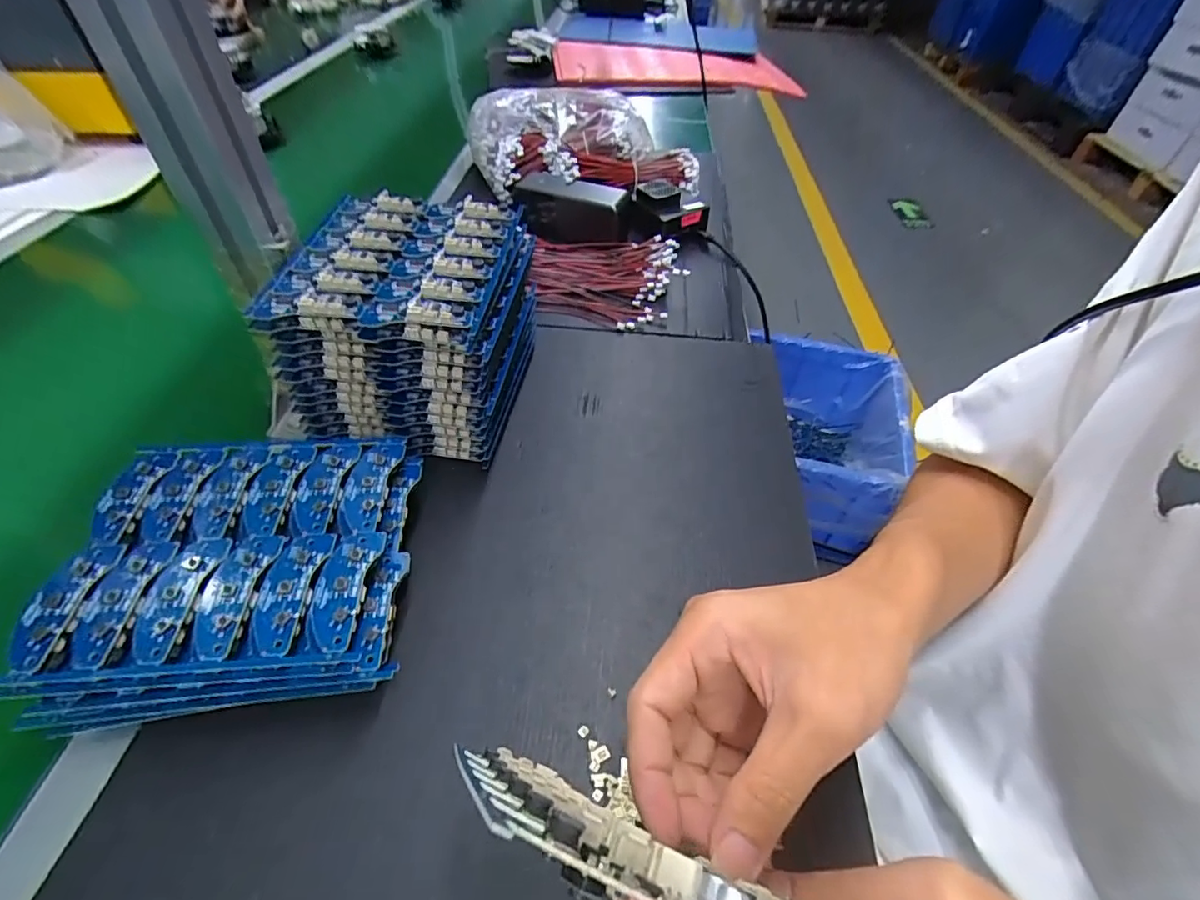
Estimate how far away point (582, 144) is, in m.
0.663
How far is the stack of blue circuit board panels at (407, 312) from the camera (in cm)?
39.6
